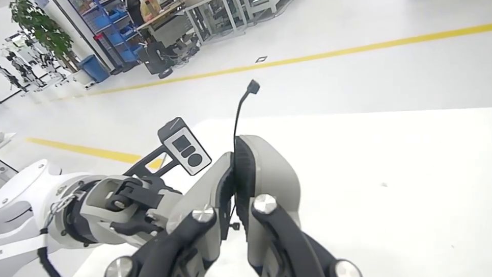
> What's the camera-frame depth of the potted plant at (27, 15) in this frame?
424.3 cm
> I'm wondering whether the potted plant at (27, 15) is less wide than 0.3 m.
no
